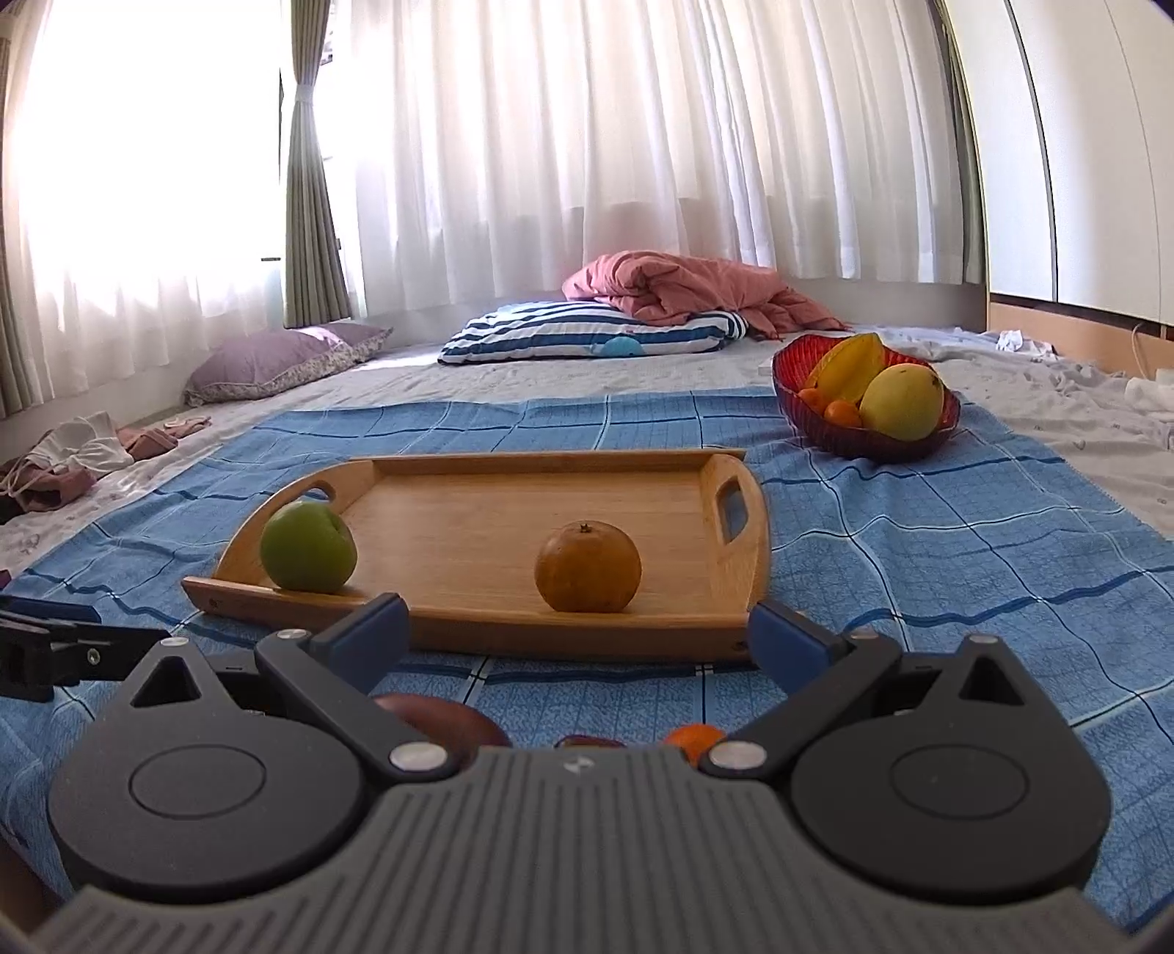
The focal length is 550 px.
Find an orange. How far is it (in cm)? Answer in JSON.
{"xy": [588, 567], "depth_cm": 26.2}
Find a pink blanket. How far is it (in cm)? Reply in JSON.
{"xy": [683, 294], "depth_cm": 117.5}
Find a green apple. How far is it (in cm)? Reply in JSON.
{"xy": [309, 547], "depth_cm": 28.7}
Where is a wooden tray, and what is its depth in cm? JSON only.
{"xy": [514, 467], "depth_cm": 49.3}
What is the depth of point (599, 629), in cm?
24.6
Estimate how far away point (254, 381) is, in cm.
121.8
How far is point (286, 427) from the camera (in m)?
0.721
